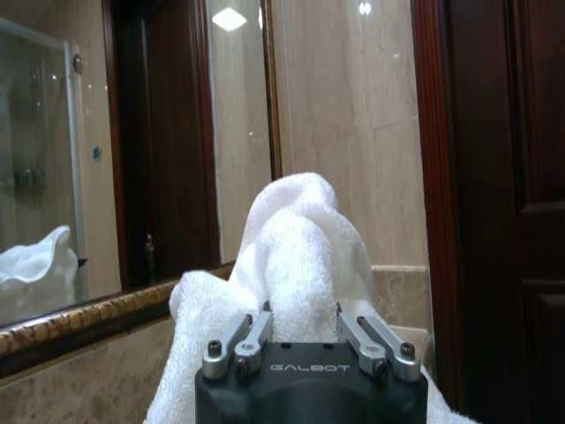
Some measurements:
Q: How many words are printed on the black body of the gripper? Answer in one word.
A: One
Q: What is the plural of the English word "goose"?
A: The plural of "goose" is "geese".
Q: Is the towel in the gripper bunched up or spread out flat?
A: The towel is bunched up.
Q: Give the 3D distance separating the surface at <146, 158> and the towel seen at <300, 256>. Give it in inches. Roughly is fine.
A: around 60 inches
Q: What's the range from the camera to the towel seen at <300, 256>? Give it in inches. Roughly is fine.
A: around 8 inches
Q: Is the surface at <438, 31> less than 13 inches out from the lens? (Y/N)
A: N
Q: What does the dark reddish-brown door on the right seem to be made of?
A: The door seems to be made of wood.
